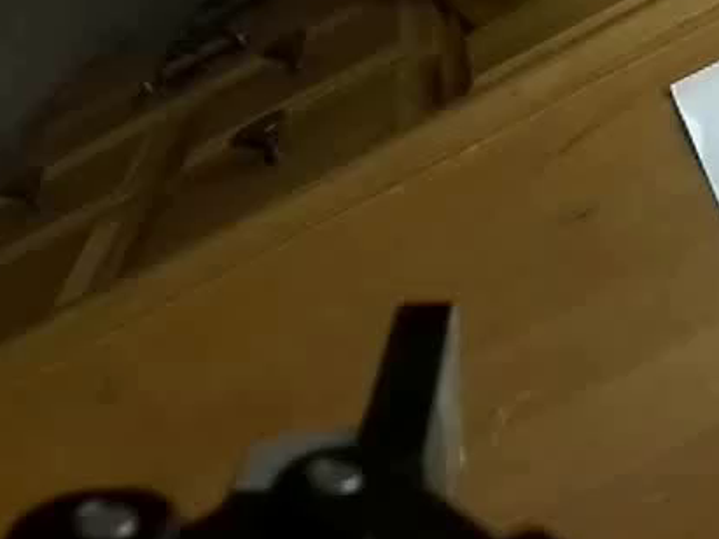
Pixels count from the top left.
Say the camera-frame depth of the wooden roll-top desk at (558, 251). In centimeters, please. around 54.6 cm
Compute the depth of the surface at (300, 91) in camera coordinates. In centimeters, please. around 71.6 cm
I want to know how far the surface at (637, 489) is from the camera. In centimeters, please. around 59.5 cm
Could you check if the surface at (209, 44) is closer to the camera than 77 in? yes
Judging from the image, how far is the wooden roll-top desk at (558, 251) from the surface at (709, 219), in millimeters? around 67 mm
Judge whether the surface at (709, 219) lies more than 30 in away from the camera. no
